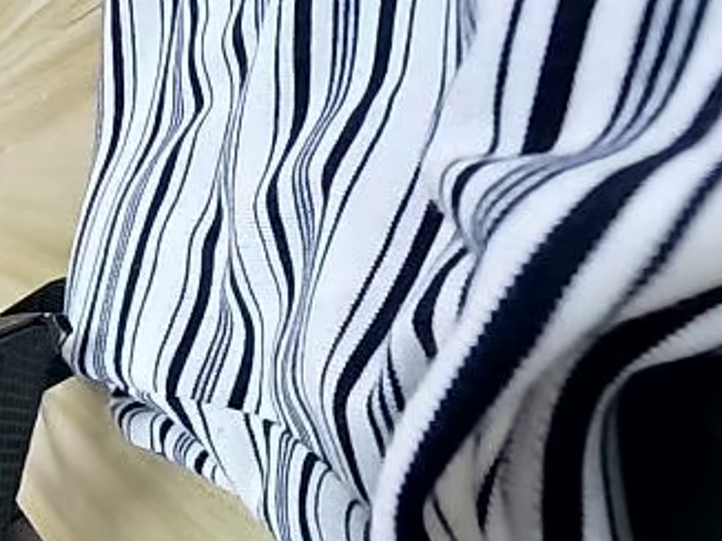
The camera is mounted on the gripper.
**Question:** Find out if point (410, 211) is farther than 20 cm from the camera
Write 1 for yes and 0 for no.
**Answer:** 0

**Question:** Find out if point (313, 127) is farther than 5 cm from the camera
Write 1 for yes and 0 for no.
**Answer:** 1

**Question:** Find out if point (388, 123) is farther than 25 cm from the camera
Write 1 for yes and 0 for no.
**Answer:** 0

